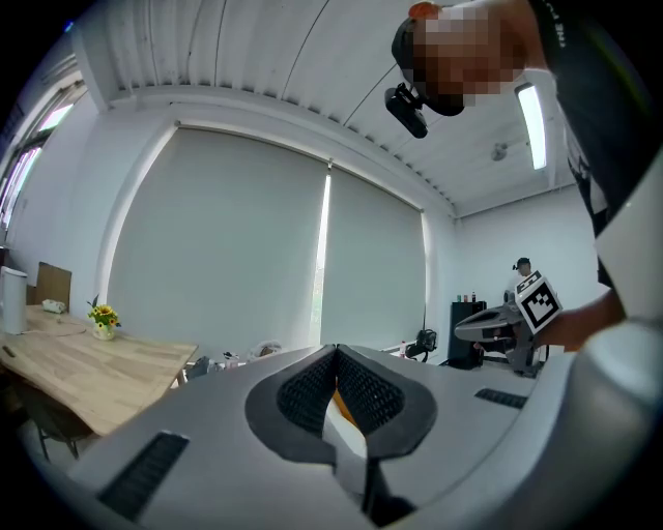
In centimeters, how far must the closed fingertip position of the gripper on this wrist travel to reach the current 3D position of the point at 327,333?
137.5

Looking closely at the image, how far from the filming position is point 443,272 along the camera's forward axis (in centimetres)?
206.7

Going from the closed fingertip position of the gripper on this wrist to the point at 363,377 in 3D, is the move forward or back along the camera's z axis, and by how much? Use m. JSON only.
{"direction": "back", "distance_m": 0.032}

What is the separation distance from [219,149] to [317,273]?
1.56 m

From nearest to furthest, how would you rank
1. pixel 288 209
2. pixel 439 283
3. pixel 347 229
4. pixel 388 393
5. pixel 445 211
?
1. pixel 388 393
2. pixel 288 209
3. pixel 347 229
4. pixel 439 283
5. pixel 445 211

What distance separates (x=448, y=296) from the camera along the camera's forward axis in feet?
6.72

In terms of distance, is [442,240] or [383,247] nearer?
[383,247]

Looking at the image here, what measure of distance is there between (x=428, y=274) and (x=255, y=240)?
7.540ft

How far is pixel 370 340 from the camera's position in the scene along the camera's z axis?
157.0 centimetres

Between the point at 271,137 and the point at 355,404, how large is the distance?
1.97 m

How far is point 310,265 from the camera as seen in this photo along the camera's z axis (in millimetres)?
1393

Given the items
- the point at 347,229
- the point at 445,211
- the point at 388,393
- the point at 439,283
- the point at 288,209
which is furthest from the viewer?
the point at 445,211

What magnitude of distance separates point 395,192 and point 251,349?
249.5 centimetres

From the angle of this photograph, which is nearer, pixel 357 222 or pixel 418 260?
pixel 357 222

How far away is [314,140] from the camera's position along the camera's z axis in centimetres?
136.2

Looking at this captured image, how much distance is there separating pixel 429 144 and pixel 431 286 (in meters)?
1.91

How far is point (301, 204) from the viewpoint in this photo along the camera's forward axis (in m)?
1.43

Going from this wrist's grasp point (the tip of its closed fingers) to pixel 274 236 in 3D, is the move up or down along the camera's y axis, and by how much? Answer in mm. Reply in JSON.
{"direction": "up", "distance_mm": 309}

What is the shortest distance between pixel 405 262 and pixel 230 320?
204.0 cm

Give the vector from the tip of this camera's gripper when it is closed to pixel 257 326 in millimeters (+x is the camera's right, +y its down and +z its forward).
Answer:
(-598, 418, 1007)

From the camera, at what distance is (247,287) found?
44.28 inches

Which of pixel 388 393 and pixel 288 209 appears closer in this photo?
pixel 388 393

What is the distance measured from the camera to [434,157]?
1.62 m

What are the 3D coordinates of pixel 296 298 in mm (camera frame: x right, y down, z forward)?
(-305, 273, 1297)

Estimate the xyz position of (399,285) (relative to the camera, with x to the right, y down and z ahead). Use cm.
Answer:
(83.3, 23.3, 186.7)

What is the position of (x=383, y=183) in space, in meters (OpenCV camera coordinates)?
(0.676, -1.101, 1.881)

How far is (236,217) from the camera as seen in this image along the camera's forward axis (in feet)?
3.74
